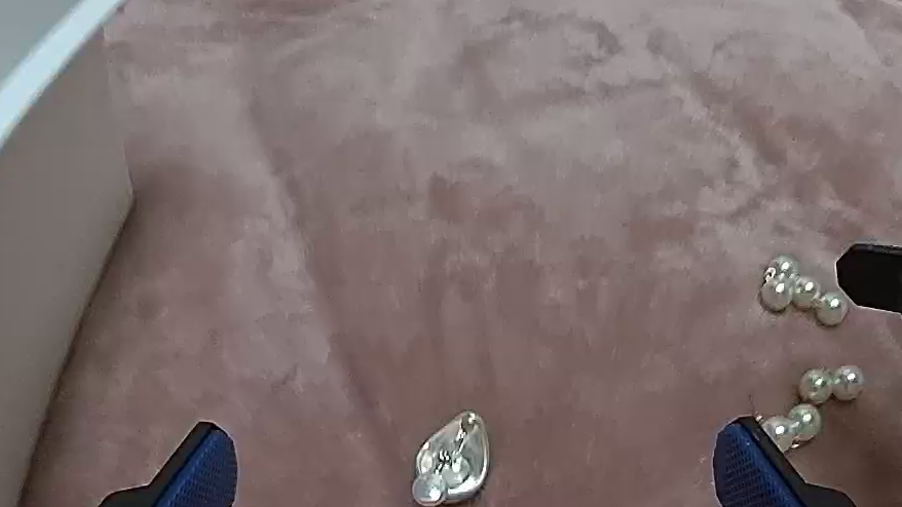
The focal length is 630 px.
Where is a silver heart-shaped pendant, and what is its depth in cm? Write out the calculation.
Pixel: (450, 459)
Edge pixels: (415, 459), (489, 459)
Size in the image = 489 − 415 = 74 px
Real size ≈ 2.0 cm
Depth = focal length × real size ÷ size in the image = 630 × 2.0 ÷ 74 = 17.0 cm
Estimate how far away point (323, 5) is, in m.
0.352
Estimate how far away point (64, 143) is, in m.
0.163
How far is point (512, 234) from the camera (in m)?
0.225
